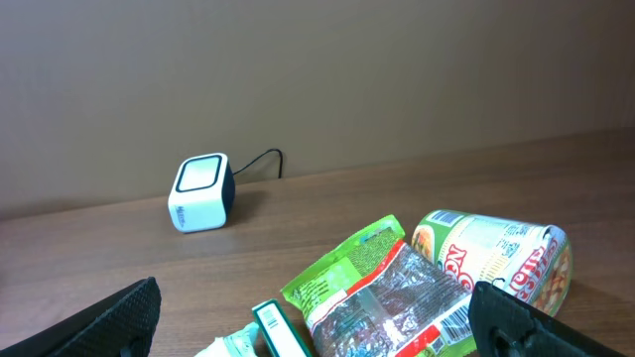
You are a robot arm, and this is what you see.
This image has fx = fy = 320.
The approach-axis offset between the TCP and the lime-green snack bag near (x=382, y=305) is 123 mm.
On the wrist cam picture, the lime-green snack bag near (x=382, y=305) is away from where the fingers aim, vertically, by 133 mm down.
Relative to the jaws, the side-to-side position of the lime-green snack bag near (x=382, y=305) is 55 mm to the right.
